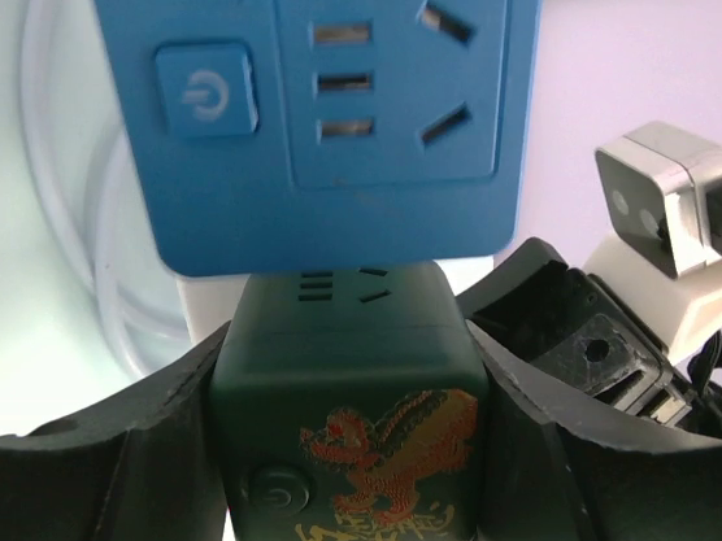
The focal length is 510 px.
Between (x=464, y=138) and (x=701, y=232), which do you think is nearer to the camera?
(x=464, y=138)

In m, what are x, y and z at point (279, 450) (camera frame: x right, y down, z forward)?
(-0.015, 0.034, 0.095)

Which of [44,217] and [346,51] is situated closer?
[346,51]

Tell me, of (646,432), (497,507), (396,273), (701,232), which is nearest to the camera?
(646,432)

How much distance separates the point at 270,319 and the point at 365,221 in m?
0.035

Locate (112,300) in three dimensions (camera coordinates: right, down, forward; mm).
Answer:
(-95, 11, 193)

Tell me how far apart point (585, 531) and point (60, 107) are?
192 mm

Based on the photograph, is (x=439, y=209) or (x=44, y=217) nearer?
(x=439, y=209)

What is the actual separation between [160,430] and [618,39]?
0.785m

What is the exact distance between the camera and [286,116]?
79mm

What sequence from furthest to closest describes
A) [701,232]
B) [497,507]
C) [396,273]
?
[701,232], [396,273], [497,507]

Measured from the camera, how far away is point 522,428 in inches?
3.41

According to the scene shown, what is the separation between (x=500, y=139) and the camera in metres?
0.082

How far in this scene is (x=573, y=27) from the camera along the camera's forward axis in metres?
0.710

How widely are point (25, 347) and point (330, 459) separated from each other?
12.9cm

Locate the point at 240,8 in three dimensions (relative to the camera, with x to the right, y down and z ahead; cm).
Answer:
(-1.7, -3.7, 7.1)

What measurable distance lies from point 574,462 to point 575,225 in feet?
2.227

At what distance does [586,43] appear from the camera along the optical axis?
0.700 metres

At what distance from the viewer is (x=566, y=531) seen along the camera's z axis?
0.231ft

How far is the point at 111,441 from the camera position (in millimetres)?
67

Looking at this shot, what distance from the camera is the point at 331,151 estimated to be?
0.081 metres

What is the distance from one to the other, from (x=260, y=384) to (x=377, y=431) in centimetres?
2.4

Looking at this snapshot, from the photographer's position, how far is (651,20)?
663mm
